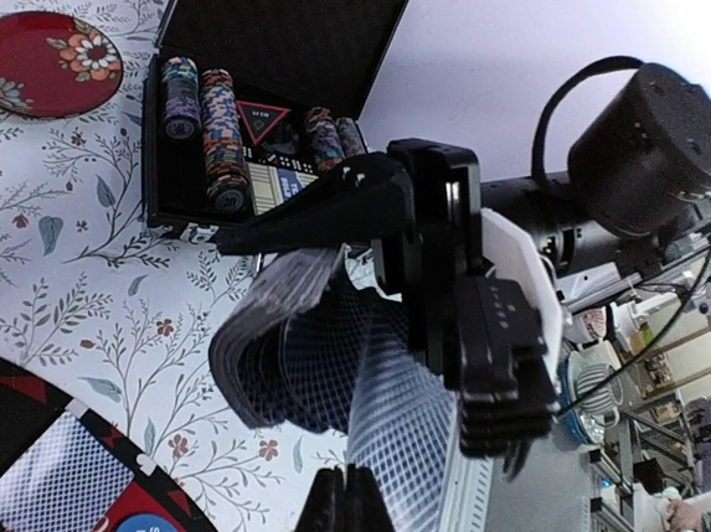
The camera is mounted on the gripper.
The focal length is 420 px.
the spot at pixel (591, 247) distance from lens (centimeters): 18.9
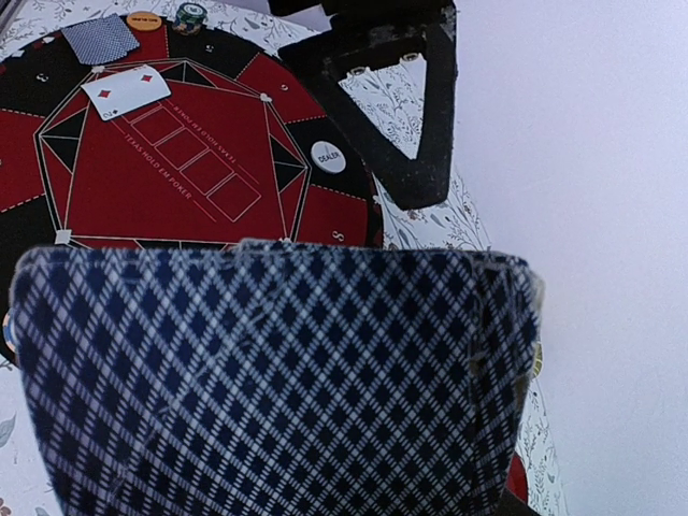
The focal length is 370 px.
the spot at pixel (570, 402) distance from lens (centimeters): 44.8
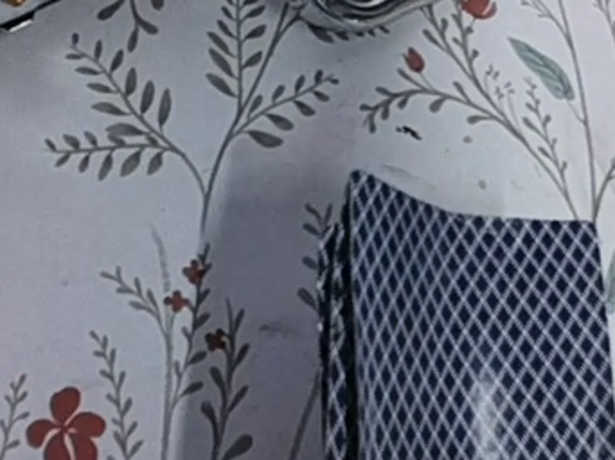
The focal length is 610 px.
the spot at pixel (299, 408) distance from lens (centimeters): 11.0
